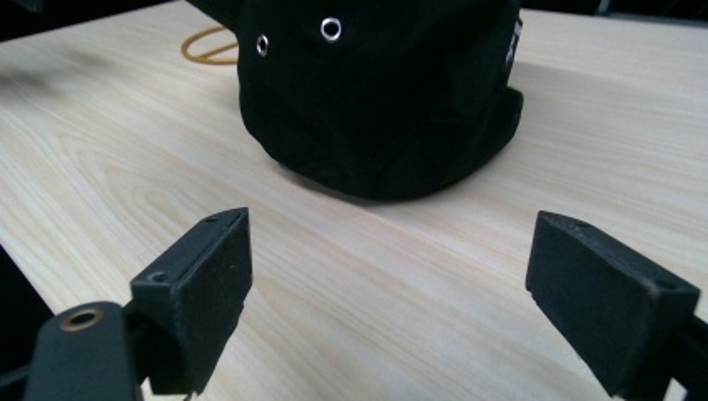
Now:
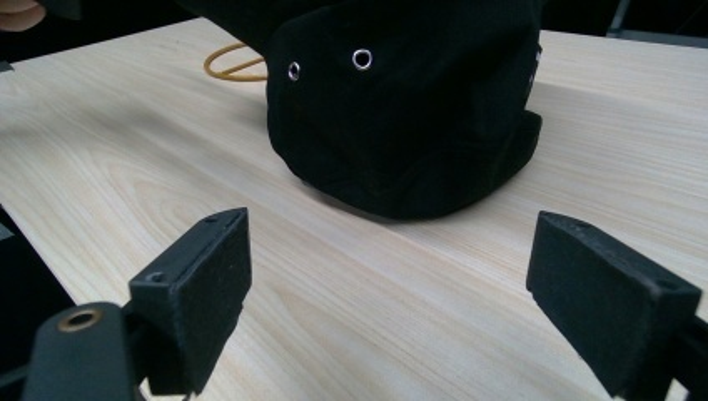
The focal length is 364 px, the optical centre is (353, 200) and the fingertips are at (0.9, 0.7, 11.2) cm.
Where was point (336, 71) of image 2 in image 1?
[305, 43]
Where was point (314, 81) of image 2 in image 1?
[283, 54]
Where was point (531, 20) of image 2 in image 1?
out of view
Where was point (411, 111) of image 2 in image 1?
[385, 86]
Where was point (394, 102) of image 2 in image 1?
[367, 77]
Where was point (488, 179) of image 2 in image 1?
[467, 158]
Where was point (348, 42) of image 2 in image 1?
[316, 11]
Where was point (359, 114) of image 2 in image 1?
[331, 90]
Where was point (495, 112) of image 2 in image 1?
[473, 88]
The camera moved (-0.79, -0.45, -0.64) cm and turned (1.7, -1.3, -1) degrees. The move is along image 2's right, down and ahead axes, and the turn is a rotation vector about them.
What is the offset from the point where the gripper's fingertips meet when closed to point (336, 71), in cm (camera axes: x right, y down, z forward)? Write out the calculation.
In image 1: (305, 43)
Lens distortion: small
Without the rotation = (305, 43) rotated by (-1.7, 1.3, 1) degrees = (317, 55)
Parallax in x = 317 - 336 = -19 px
Pixels from centre = 317 - 353 = -36 px
Depth = (focal length * move right - pixels from centre * move ahead) / parallax = (364 * (-0.79) - (-36) * (-0.64)) / (-19) = (-287.56 - 23.04) / (-19) = -310.6 / (-19) = 16.3 cm
Right of the camera = (x - centre x) * depth / focal length = (336 - 353) * 16.3 / 364 = -0.8 cm
Down from the camera = (y - centre y) * depth / focal length = (71 - 200) * 16.3 / 364 = -5.8 cm
Offset = (right, down, depth) - fingertips = (-0.8, -5.8, 16.3) - (0.9, 0.7, 11.2) = (-1.7, -6.5, 5.1) cm
Between the fingers? no
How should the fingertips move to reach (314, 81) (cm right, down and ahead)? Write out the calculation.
In image 1: (283, 54)
Lens distortion: small
Without the rotation = (283, 54) rotated by (-1.7, 1.3, 1) degrees = (295, 66)
Parallax in x = 295 - 314 = -19 px
Pixels from centre = 295 - 353 = -58 px
Depth = (focal length * move right - pixels from centre * move ahead) / parallax = (364 * (-0.79) - (-58) * (-0.64)) / (-19) = (-287.56 - 37.12) / (-19) = -324.68 / (-19) = 17.1 cm
Right of the camera = (x - centre x) * depth / focal length = (314 - 353) * 17.1 / 364 = -1.8 cm
Down from the camera = (y - centre y) * depth / focal length = (81 - 200) * 17.1 / 364 = -5.6 cm
Offset = (right, down, depth) - fingertips = (-1.8, -5.6, 17.1) - (0.9, 0.7, 11.2) = (-2.7, -6.3, 5.9) cm
Between the fingers? no
